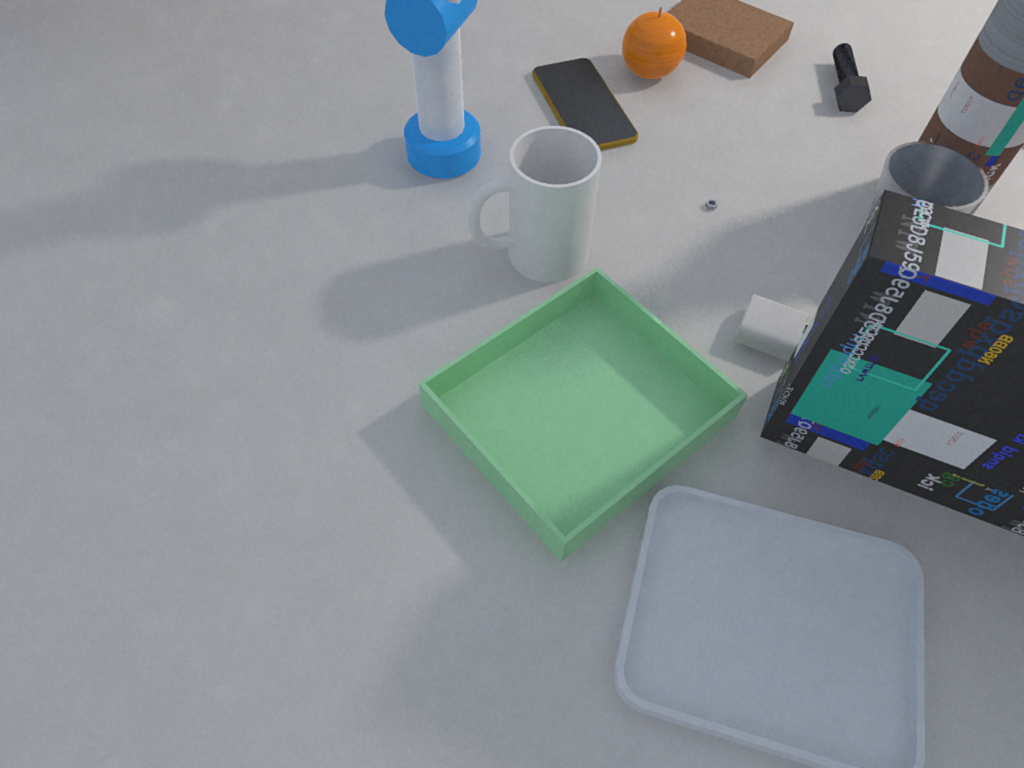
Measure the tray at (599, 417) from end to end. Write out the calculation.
Physical span ≈ 16.6 cm
Opposite edges: (517, 318), (654, 484)
Span in pixels = √((654 - 517)² + (484 - 318)²) = 215 px
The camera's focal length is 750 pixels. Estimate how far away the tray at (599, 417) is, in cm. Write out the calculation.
Distance = focal length · physical span / span in pixels = 750 · 16.6 / 215 = 57.9 cm
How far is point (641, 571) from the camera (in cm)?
49.0
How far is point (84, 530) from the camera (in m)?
0.514
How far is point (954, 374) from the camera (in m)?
0.434
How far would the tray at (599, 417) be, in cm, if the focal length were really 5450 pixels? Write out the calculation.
Distance = focal length · physical span / span in pixels = 5450 · 16.6 / 215 = 420.8 cm
